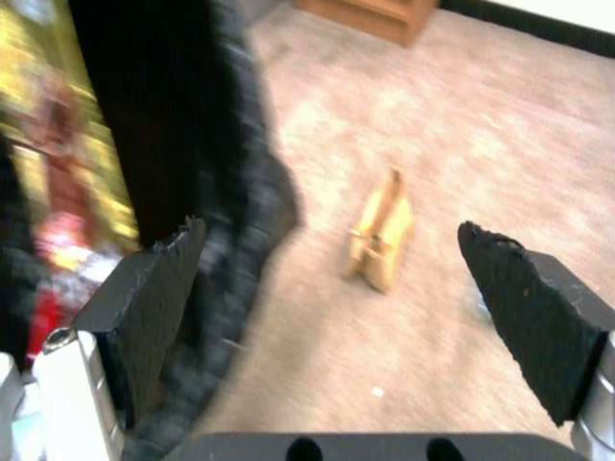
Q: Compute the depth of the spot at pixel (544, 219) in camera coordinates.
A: approximately 0.519 meters
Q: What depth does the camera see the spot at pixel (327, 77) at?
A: approximately 0.781 meters
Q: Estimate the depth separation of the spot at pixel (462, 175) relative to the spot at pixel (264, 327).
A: approximately 0.181 meters
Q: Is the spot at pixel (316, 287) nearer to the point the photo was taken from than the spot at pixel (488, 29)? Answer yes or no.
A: yes
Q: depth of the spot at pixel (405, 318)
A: approximately 0.417 meters
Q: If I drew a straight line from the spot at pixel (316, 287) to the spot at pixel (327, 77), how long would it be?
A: approximately 0.489 meters
